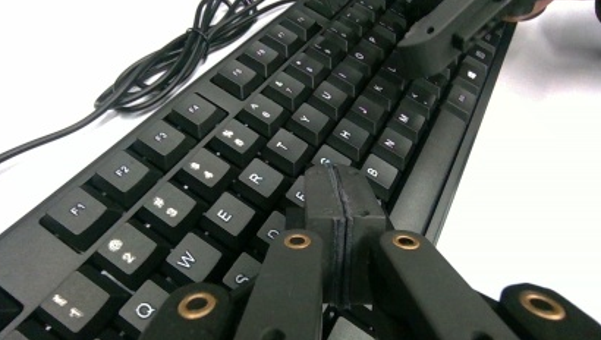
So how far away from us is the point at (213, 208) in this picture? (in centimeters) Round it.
12 cm
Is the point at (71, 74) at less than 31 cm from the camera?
Yes
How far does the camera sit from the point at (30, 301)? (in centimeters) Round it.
9 cm
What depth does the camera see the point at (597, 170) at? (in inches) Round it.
7 in
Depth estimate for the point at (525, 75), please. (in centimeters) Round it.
22 cm
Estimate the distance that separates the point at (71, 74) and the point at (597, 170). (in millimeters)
297 mm
